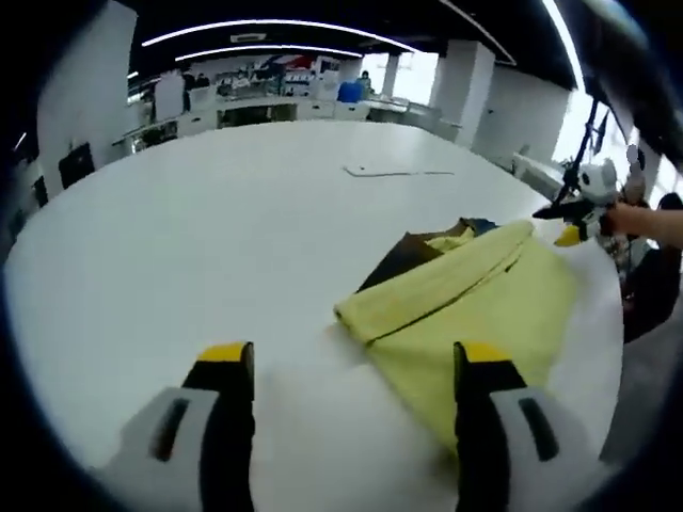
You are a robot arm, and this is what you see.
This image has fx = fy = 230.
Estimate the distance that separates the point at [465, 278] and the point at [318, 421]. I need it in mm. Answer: ~183 millimeters
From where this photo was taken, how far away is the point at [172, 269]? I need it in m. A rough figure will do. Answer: ~0.18 meters
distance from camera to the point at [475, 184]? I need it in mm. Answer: ~479 millimeters
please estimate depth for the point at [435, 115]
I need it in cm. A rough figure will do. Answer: ~231 centimeters
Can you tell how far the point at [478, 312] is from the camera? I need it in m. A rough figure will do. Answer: ~0.18 meters
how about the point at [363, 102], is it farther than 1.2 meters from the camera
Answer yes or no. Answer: Yes
